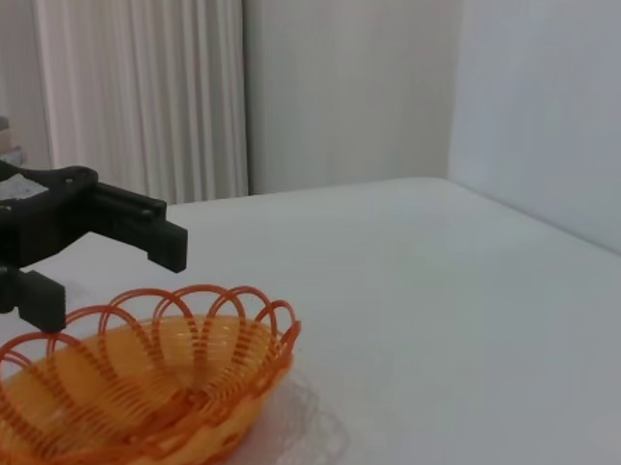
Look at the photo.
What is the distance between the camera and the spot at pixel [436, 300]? Around 580 millimeters.
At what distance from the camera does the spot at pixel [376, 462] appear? 392 millimeters from the camera.
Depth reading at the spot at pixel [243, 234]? Roughly 717 millimeters.
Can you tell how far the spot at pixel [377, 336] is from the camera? The camera is 523 millimeters from the spot at pixel [377, 336].
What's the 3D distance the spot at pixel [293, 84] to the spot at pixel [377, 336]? Approximately 1318 millimeters.
